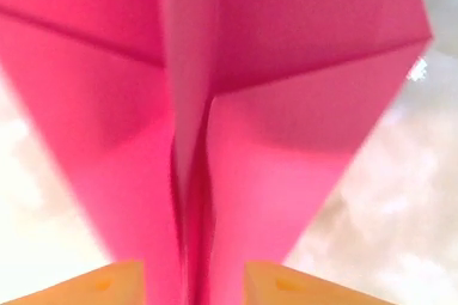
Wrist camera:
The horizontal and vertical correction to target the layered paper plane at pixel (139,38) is 1.3 cm to the left and 3.7 cm up.
